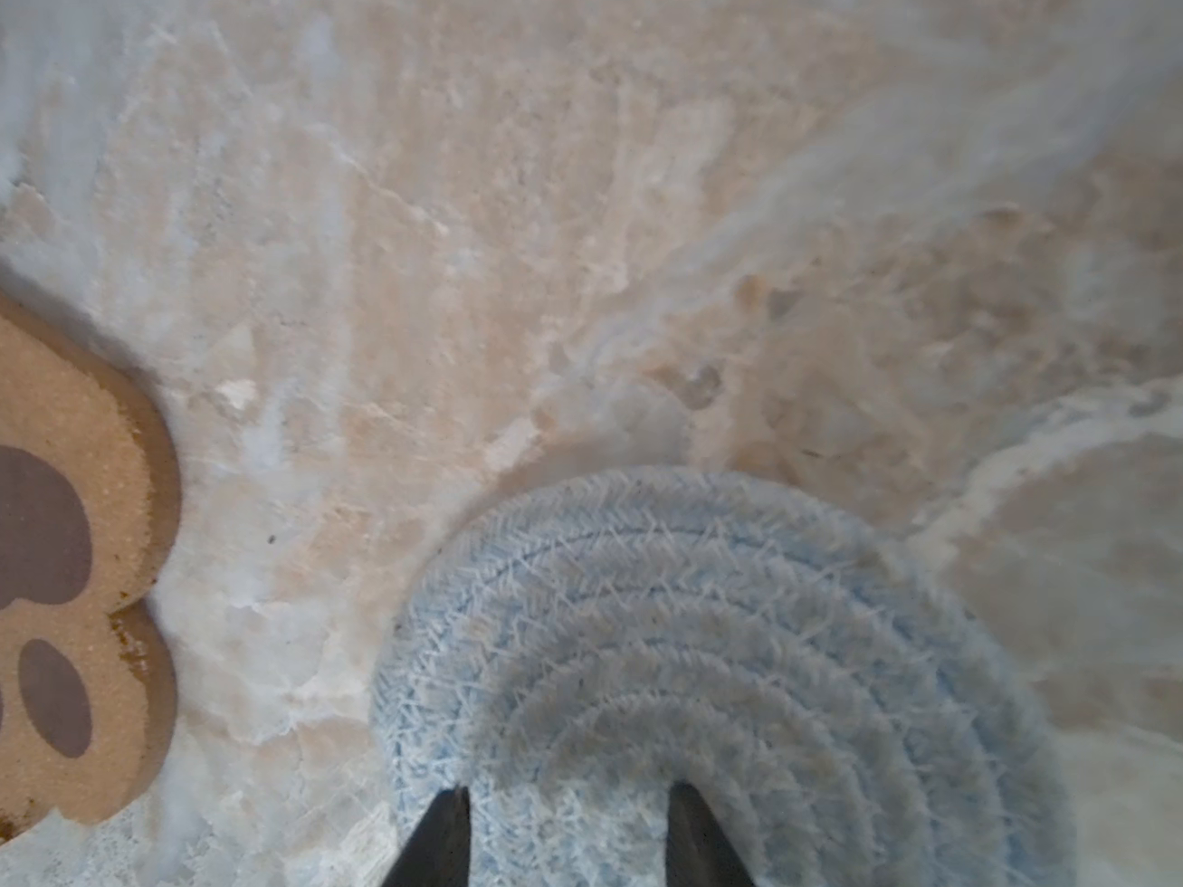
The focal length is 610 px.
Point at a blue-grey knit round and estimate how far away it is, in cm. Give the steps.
Position in the image: (660, 625)
Opposite edges: (375, 723), (1044, 723)
Span in the image = 1044 - 375 = 669 px
Actual span ≈ 11.3 cm
Distance from the camera = focal length · actual span / span in the image = 610 · 11.3 / 669 = 10.3 cm
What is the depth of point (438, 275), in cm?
10.5
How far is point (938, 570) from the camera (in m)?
0.089
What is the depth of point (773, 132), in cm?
8.8
